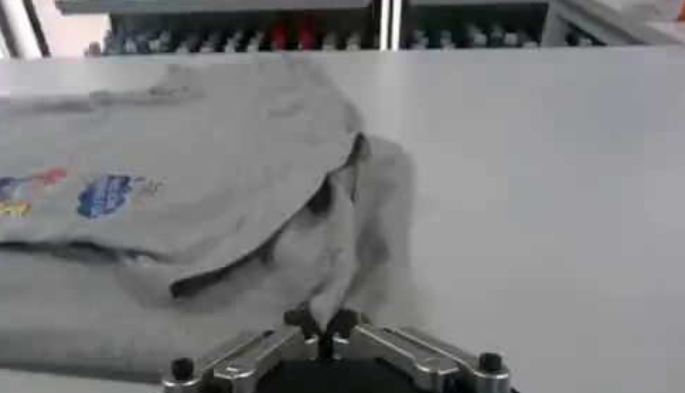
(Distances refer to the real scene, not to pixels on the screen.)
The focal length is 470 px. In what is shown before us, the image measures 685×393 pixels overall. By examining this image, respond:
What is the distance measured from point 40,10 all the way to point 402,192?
219.3 cm

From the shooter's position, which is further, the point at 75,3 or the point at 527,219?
the point at 75,3

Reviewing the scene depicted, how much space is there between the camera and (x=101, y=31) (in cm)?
194.0

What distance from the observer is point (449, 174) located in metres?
0.353

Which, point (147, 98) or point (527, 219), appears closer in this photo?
point (527, 219)

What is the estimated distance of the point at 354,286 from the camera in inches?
9.90

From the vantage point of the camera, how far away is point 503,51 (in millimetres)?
592

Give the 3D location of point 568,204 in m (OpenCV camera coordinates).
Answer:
(0.149, 0.006, 0.321)

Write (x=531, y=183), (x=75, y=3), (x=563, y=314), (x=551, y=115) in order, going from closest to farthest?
(x=563, y=314) < (x=531, y=183) < (x=551, y=115) < (x=75, y=3)

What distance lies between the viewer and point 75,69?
570mm

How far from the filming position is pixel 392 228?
11.76 inches

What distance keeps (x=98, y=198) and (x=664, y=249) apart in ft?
1.173

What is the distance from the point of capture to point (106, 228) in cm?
27.9

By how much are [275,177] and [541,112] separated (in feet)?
0.862

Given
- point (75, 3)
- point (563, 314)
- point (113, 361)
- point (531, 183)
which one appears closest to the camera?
point (113, 361)

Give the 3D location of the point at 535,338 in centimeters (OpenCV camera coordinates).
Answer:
(9.2, 6.8, 22.7)

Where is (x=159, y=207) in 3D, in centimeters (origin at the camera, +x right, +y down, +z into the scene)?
(-12.1, 0.7, 30.1)

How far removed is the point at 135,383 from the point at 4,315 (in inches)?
3.40

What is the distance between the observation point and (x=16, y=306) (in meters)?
0.229

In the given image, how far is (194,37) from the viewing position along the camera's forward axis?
1.447 meters

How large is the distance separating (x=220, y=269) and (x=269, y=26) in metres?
1.373

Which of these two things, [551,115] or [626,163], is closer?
[626,163]

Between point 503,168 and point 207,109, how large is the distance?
0.901ft
